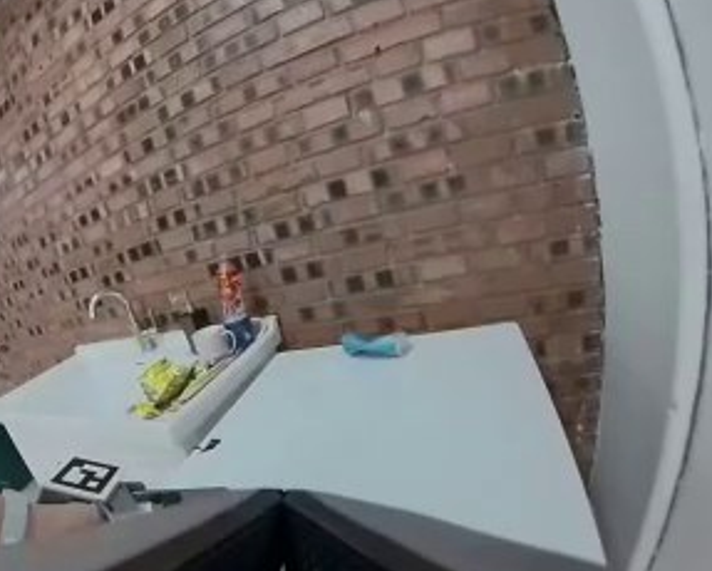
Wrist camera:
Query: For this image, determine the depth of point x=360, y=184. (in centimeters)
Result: 89.9
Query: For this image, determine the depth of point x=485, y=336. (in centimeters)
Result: 81.2
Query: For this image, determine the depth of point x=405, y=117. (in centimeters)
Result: 83.0
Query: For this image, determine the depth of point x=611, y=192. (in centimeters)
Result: 70.1
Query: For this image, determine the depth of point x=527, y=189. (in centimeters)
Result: 82.0
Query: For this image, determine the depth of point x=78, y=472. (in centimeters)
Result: 26.2
